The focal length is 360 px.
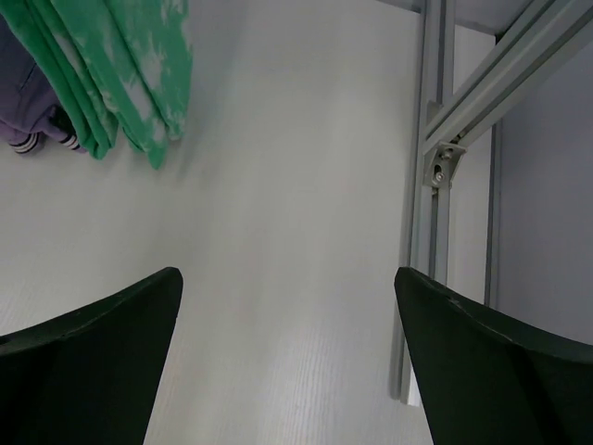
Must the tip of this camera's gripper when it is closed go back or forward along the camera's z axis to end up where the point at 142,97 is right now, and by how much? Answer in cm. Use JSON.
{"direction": "forward", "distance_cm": 15.5}

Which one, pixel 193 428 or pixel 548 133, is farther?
pixel 548 133

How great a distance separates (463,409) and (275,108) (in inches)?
17.34

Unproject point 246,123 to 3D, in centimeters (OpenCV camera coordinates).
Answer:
(-6.5, -13.0, 46.5)

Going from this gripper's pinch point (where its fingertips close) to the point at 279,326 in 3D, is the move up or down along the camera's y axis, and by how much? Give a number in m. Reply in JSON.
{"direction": "down", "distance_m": 0.091}

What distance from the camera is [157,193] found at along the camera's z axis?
42.3 cm

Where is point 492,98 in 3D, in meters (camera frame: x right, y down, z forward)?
(0.183, -0.119, 0.336)

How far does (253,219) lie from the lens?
1.411 feet

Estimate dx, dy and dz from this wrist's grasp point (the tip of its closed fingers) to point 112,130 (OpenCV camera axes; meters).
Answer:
(-0.160, -0.105, 0.172)

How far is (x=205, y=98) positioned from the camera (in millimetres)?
466

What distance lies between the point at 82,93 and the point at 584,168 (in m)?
0.493

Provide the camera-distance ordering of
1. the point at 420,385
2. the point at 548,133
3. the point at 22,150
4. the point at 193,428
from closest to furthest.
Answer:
the point at 420,385
the point at 193,428
the point at 22,150
the point at 548,133

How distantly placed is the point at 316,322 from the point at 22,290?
311 mm

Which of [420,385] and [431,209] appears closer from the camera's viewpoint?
[420,385]

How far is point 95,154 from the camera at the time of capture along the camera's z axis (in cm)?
34.4

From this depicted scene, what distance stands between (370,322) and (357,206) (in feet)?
0.461

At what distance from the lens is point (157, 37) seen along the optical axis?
294 millimetres

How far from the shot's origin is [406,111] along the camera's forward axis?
0.506 metres

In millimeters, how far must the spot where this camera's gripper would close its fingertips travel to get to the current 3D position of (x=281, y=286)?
268

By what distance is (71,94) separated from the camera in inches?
10.73

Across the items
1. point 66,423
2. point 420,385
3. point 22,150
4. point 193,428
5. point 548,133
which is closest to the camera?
point 66,423

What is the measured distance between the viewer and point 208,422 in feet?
1.189

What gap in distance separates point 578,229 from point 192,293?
1.380 ft

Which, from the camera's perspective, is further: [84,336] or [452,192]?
[452,192]

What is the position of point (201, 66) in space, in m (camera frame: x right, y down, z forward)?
(-0.126, -0.211, 0.479)

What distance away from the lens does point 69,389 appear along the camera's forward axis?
0.075 meters

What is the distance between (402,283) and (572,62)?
19.29 inches
